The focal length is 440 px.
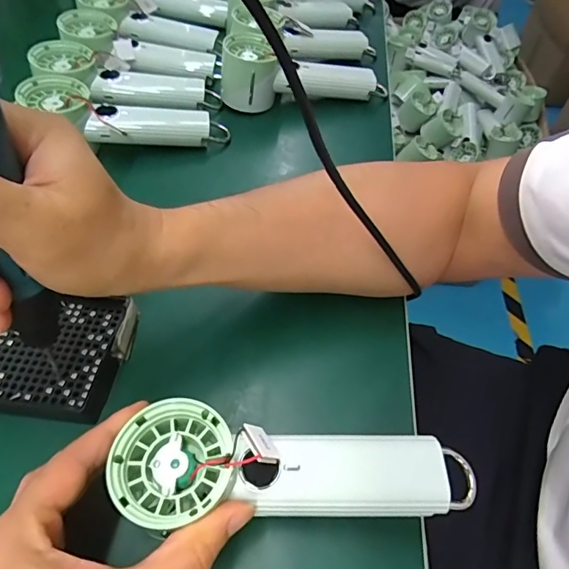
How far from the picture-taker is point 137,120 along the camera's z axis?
435 mm

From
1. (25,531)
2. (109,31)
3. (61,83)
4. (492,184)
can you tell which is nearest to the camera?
(25,531)

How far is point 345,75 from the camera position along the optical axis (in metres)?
0.509

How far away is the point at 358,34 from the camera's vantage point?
1.866ft

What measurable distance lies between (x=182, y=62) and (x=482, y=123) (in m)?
0.781

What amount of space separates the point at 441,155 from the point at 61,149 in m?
0.940

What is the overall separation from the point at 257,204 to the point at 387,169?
0.104 m

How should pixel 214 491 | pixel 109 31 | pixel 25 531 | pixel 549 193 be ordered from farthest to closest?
pixel 109 31 > pixel 549 193 > pixel 214 491 > pixel 25 531

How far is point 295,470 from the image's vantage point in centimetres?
23.3

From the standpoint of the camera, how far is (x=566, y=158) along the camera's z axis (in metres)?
0.255

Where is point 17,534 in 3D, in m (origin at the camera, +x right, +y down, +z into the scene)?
(-0.107, 0.101, 0.177)

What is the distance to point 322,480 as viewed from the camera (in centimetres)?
23.2

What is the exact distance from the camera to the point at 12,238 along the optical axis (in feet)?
0.564

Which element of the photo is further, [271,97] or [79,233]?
[271,97]

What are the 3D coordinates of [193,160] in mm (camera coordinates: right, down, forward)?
(-98, -132, 470)

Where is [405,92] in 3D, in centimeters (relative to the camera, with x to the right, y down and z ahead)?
(28.8, -45.6, 104.1)

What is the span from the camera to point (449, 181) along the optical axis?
0.303m

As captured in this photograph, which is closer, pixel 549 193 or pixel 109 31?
pixel 549 193

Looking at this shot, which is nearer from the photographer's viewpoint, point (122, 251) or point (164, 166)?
point (122, 251)

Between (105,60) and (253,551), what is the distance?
48.9cm

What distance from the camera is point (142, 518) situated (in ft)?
0.679

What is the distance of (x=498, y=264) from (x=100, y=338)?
28.9 centimetres

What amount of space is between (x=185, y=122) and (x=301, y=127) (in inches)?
5.32
